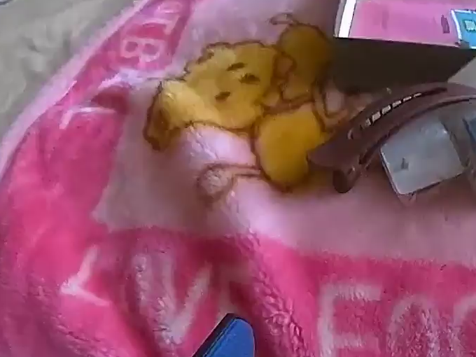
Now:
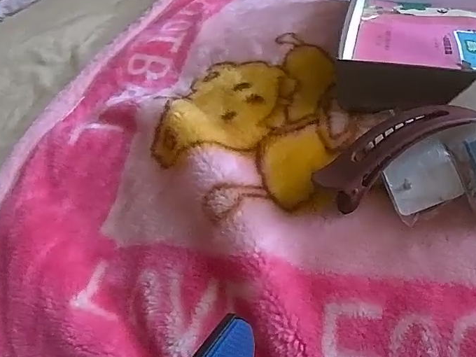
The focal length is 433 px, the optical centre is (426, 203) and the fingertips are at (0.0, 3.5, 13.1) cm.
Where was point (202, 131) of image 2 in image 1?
[195, 112]
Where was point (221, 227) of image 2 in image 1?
[214, 208]
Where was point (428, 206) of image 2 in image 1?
[426, 185]
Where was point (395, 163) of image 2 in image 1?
[392, 141]
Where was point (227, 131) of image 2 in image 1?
[221, 111]
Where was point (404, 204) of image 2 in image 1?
[402, 183]
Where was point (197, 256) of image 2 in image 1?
[190, 239]
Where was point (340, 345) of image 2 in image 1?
[337, 328]
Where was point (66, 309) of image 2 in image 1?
[57, 296]
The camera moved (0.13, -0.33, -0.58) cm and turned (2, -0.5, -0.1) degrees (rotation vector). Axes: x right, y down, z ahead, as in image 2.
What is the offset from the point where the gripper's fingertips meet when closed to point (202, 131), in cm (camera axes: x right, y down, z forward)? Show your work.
In image 1: (195, 112)
Lens distortion: too large to triangulate
Depth ≈ 24.6 cm
Right of the camera ≈ -14.2 cm
Down from the camera ≈ -4.5 cm
From the fingertips = (right, down, depth) - fingertips = (-14.2, -4.5, 24.6) - (0.0, 3.5, 13.1) = (-14.2, -8.0, 11.5) cm
Between the fingers? no
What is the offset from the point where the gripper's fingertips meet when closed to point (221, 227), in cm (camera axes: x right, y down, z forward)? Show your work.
In image 1: (214, 208)
Lens distortion: too large to triangulate
Depth ≈ 20.8 cm
Right of the camera ≈ -10.7 cm
Down from the camera ≈ 1.3 cm
From the fingertips = (right, down, depth) - fingertips = (-10.7, 1.3, 20.8) - (0.0, 3.5, 13.1) = (-10.7, -2.2, 7.7) cm
Between the fingers? no
